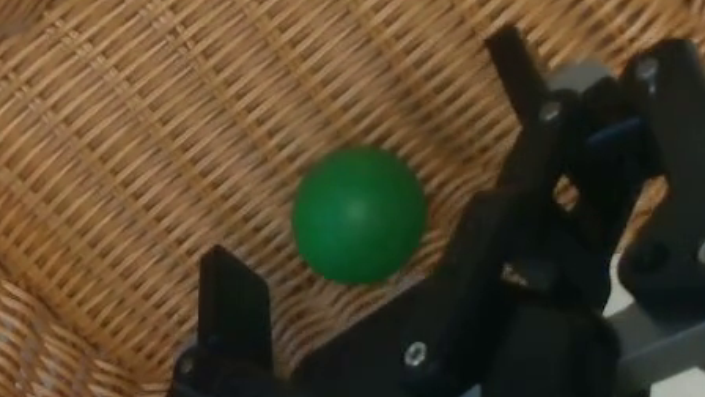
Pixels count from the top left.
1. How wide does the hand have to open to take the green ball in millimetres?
43
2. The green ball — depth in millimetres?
304
